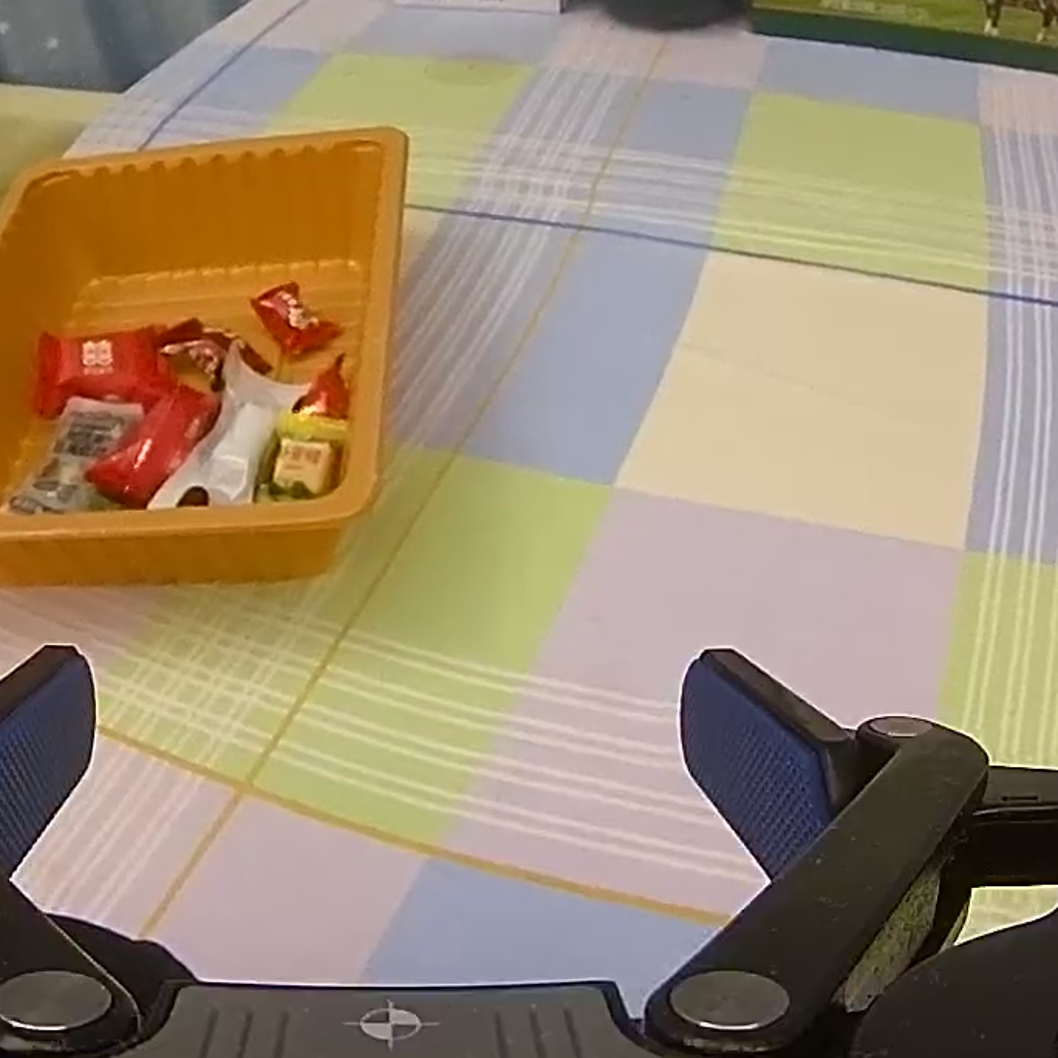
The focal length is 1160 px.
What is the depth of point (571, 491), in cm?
47.3
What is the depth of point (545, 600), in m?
0.43
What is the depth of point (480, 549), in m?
0.46
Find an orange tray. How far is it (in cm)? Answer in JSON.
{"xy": [146, 237], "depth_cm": 61.8}
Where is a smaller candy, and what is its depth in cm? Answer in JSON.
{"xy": [283, 314], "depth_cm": 55.8}
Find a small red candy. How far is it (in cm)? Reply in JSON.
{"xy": [112, 362], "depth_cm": 53.5}
